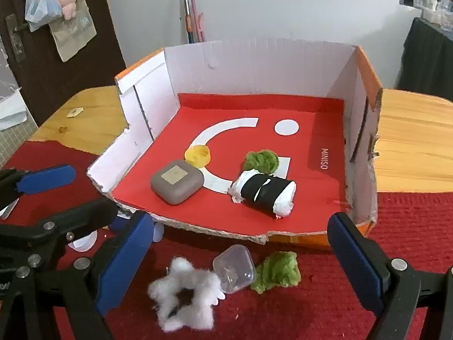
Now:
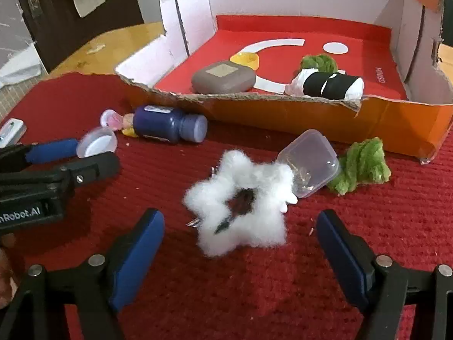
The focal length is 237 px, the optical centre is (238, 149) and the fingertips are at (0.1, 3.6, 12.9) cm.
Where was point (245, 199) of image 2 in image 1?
[188, 294]
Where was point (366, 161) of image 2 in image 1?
[276, 273]
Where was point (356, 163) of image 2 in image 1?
[269, 274]
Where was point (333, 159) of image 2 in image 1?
[251, 270]
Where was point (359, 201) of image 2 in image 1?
[277, 295]
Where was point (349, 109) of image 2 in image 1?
[256, 243]
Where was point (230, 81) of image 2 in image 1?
[180, 187]
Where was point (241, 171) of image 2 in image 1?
[183, 275]
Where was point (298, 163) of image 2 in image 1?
[230, 266]
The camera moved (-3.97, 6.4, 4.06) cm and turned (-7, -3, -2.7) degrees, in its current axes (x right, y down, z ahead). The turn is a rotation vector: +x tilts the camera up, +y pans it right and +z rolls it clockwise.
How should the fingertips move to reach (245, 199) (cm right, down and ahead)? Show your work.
In image 1: (188, 294)
Lens distortion: too large to triangulate
Depth by eye ≈ 13.3 cm
Right of the camera = (x - centre x) * depth / focal length = (245 - 238) * 13.3 / 237 = 0.4 cm
Down from the camera = (y - centre y) * depth / focal length = (199 - 149) * 13.3 / 237 = 2.8 cm
Offset = (right, down, depth) - fingertips = (0.4, 2.8, 13.3) - (0.1, 3.6, 12.9) = (0.3, -0.8, 0.4) cm
Would the fingertips close on that exact spot? maybe
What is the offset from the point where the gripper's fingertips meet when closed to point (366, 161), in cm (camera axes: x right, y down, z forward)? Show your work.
In image 1: (276, 273)
Lens distortion: too large to triangulate
Depth by eye ≈ 11.8 cm
Right of the camera ≈ 7.1 cm
Down from the camera ≈ 0.7 cm
Offset = (right, down, depth) - fingertips = (7.1, 0.7, 11.8) - (0.1, 3.6, 12.9) = (7.0, -2.9, -1.1) cm
Would the fingertips close on that exact spot? no
